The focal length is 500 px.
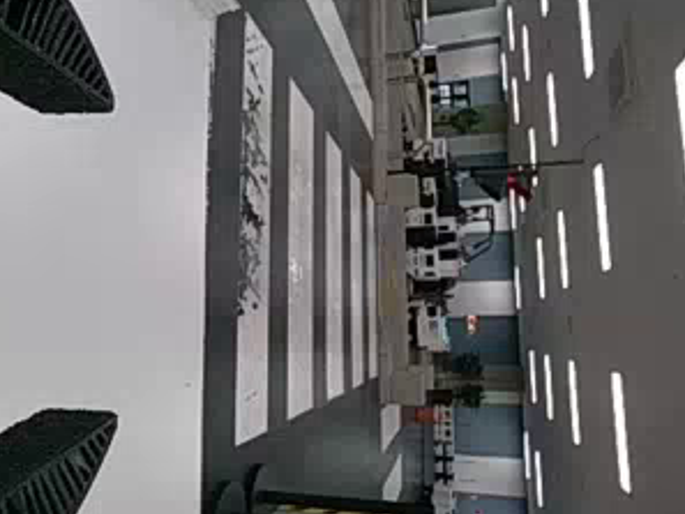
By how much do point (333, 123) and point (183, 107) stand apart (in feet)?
8.657

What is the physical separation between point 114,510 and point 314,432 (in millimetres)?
2218

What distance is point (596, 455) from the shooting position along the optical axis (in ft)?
22.405

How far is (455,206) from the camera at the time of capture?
34.008ft

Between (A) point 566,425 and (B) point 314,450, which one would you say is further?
(A) point 566,425

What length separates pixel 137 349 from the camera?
163.6 cm

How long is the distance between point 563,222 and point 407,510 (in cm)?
685.5

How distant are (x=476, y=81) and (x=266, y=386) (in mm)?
13728

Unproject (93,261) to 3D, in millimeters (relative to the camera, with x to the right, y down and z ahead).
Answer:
(-751, 14, 1450)

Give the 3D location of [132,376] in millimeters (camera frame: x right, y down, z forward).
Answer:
(-700, 400, 1611)

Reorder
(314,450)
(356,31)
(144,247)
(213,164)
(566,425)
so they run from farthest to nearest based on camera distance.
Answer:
1. (566,425)
2. (356,31)
3. (314,450)
4. (213,164)
5. (144,247)

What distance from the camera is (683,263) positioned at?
13.278 feet

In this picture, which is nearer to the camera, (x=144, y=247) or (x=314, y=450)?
(x=144, y=247)

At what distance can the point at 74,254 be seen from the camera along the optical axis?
137.2 centimetres

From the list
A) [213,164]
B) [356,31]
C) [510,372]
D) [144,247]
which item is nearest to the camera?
[144,247]

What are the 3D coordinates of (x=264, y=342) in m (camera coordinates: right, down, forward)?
(-0.439, 0.472, 2.743)

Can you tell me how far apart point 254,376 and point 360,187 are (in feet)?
11.517

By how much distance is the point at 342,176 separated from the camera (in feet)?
15.894

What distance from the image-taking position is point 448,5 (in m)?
13.721

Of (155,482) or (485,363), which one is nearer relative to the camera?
(155,482)

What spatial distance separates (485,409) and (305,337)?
1199.5 cm

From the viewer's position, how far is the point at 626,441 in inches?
218.27

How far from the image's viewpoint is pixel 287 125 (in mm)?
3282
